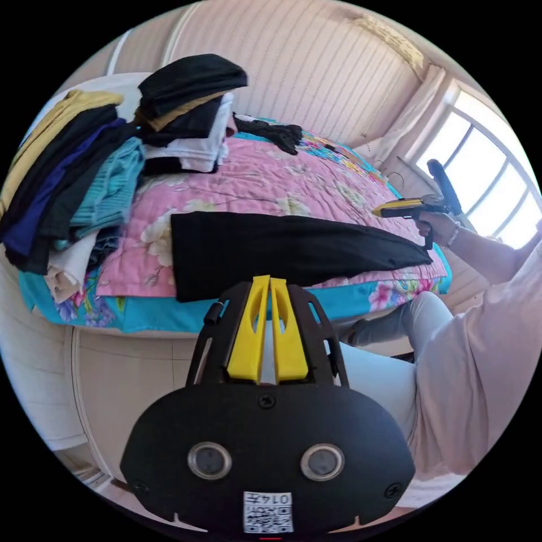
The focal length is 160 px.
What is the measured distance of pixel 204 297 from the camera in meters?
0.273

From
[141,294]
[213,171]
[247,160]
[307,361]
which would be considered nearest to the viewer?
[307,361]

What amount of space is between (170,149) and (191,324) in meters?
0.458

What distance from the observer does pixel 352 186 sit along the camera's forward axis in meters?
0.776

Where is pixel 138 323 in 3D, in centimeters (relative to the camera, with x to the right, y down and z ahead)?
(-28.2, 9.9, 25.5)

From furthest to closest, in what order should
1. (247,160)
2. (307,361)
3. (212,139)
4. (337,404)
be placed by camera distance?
(247,160) > (212,139) > (307,361) > (337,404)

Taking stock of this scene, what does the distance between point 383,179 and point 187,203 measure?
70.93 inches

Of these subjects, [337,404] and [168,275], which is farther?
[168,275]

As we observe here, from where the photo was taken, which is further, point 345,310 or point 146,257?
point 345,310

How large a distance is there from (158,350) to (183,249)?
73.7 cm

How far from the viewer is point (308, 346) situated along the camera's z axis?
7.1 centimetres

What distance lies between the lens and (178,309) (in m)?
0.283

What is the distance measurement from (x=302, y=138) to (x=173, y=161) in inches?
52.91

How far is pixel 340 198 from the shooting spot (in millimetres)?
637

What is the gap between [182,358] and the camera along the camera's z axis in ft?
2.264

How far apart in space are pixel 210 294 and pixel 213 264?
0.057 meters

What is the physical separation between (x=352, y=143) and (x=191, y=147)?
261.2cm

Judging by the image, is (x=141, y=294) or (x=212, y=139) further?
(x=212, y=139)

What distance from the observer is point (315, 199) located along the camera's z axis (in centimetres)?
54.0

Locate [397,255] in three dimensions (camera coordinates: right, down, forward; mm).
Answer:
(504, -86, 519)

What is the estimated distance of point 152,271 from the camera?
0.830ft

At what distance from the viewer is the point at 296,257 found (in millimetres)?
339

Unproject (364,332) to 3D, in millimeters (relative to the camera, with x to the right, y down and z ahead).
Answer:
(562, 341, 842)
